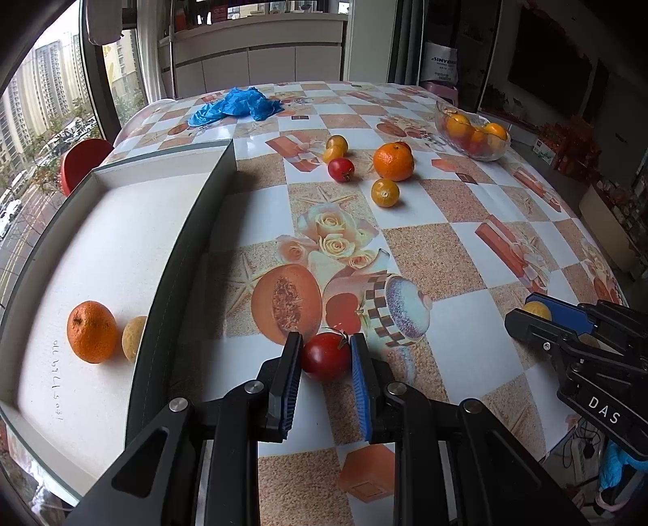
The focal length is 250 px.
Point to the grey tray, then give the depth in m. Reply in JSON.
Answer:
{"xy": [190, 227], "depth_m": 0.138}

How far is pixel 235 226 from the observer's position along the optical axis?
0.589 feet

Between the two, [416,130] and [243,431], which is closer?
[243,431]

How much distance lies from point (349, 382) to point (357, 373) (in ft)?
0.088

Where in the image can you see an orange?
(92, 332)

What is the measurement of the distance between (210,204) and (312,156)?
0.127m

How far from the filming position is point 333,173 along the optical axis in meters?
0.207

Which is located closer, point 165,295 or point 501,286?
point 165,295

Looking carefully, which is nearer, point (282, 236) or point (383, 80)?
point (282, 236)

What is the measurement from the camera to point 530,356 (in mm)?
124

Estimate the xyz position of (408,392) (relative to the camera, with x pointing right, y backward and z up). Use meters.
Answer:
(0.028, -0.076, -0.040)

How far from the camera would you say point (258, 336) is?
0.431 ft

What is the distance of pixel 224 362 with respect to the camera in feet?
0.397

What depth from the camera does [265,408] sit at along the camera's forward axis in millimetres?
75

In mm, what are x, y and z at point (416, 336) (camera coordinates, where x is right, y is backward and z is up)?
(52, -134, -34)

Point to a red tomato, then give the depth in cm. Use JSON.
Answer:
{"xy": [326, 358], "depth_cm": 10.8}

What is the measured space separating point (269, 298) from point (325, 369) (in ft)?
0.188

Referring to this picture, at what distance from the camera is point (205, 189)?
6.02 inches

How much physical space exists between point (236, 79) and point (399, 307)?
66.73 inches

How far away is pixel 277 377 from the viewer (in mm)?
87
